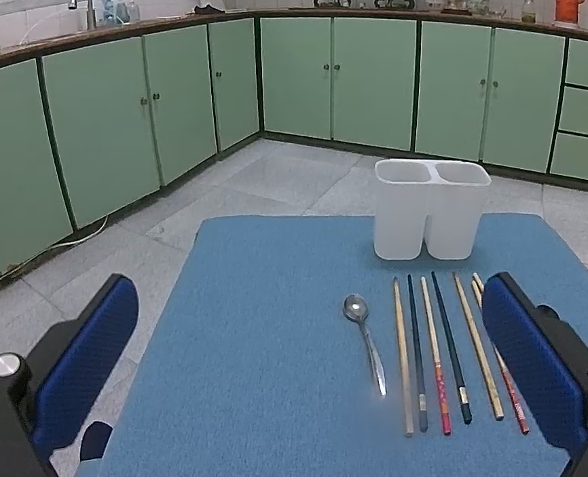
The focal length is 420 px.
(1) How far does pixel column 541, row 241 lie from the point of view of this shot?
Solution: 57 cm.
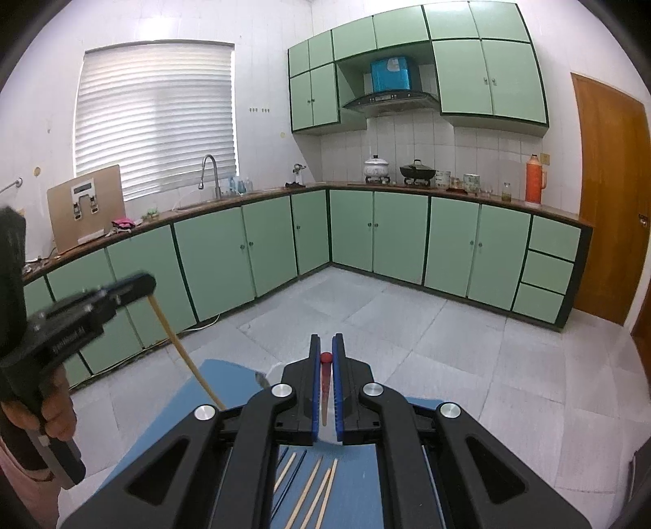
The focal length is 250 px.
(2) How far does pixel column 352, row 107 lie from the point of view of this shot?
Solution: 177 cm.
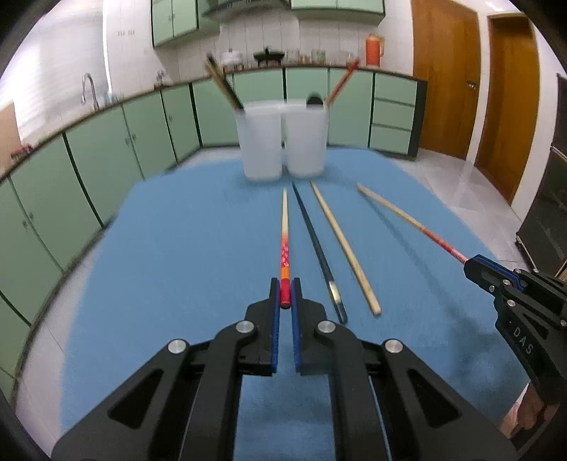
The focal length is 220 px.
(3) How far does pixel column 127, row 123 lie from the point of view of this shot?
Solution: 107 cm.
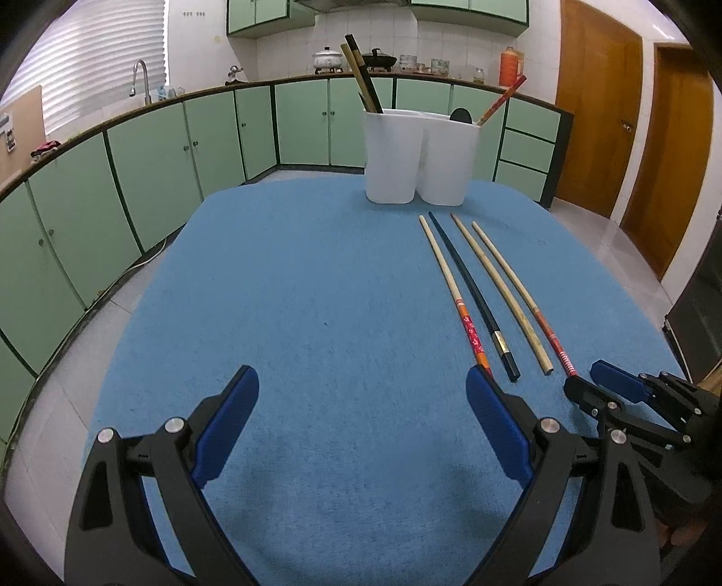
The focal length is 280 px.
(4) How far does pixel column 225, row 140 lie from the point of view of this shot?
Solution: 138 cm.
